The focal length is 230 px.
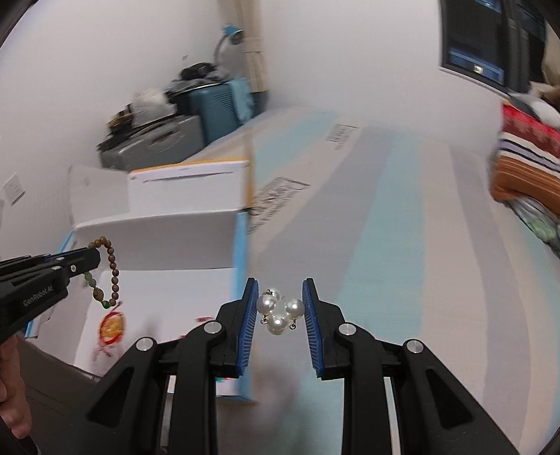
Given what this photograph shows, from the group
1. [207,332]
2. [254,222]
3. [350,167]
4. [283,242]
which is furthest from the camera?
[350,167]

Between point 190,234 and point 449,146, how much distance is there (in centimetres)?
120.4

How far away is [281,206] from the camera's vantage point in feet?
1.76

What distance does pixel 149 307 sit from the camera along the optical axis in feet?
1.02

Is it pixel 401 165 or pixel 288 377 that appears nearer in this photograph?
pixel 288 377

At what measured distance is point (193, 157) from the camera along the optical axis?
2.865 feet

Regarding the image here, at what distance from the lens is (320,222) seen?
48.4 centimetres

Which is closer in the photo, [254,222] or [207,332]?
[207,332]

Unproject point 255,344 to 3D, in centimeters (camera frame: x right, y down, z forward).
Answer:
(-3.4, 16.1, 27.9)

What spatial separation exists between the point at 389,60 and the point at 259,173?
3.017 feet

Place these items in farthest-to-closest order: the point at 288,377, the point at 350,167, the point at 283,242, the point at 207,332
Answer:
the point at 350,167 → the point at 283,242 → the point at 288,377 → the point at 207,332

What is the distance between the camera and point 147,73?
76.8 cm

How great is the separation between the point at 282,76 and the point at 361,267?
1.20 metres

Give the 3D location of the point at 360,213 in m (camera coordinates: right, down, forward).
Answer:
(0.189, -0.034, 0.510)

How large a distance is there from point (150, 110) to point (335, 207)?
83.1cm

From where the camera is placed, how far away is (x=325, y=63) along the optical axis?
955 millimetres

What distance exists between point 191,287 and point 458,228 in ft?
2.10

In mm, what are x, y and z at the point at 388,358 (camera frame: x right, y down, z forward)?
(37, 45, 61)

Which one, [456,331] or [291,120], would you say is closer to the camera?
[456,331]

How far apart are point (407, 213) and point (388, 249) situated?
16.5cm

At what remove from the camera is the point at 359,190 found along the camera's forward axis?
59.3 centimetres

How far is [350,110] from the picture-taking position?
106.4 cm

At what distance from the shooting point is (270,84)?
116.5 centimetres
